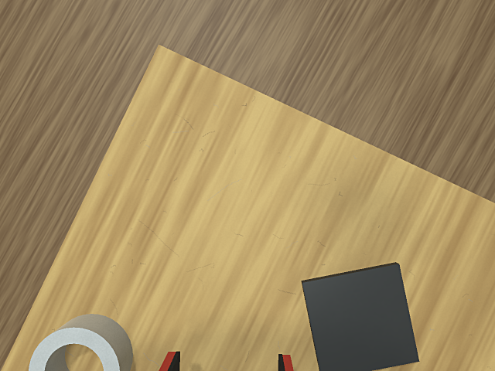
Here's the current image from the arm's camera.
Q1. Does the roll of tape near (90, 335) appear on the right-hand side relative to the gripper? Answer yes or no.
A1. no

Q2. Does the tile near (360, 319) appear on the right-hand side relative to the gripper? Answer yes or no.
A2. yes

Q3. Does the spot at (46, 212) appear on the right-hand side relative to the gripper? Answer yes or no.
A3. no

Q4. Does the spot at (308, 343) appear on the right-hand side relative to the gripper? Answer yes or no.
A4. yes

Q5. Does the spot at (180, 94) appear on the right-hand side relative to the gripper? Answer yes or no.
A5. no

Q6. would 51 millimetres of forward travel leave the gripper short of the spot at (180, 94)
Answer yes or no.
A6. no

